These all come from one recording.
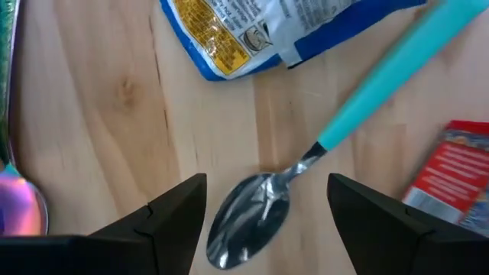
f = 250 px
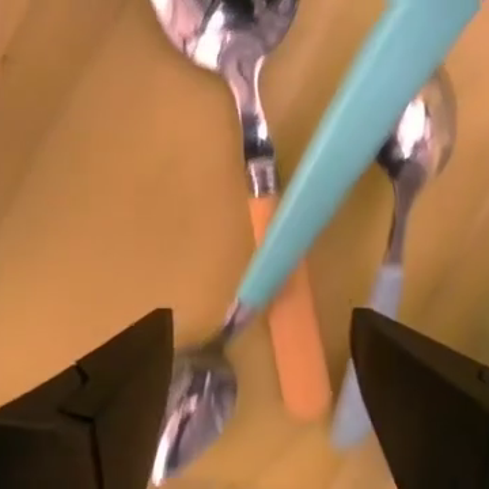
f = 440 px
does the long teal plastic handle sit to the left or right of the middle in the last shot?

Right.

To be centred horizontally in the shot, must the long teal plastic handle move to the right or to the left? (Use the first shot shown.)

Left.

